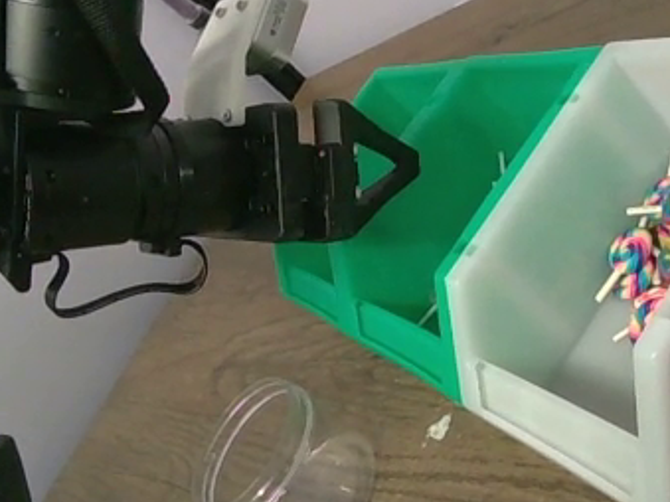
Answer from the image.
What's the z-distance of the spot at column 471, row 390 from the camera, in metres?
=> Somewhere near 0.350 m.
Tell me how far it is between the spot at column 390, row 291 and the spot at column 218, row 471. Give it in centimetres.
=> 19.2 cm
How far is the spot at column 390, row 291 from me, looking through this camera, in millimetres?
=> Roughly 469 mm from the viewpoint.
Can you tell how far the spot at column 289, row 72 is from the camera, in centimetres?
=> 102.9 cm, roughly.
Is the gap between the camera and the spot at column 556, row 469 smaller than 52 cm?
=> yep
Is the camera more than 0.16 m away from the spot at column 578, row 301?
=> yep
